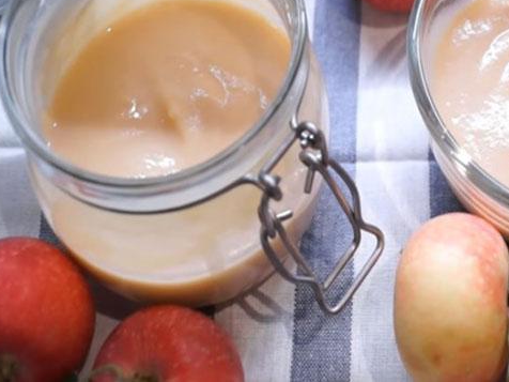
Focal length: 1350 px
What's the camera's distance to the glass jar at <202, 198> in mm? approximately 448 millimetres
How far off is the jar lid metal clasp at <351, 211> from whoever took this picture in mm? approximately 478 millimetres
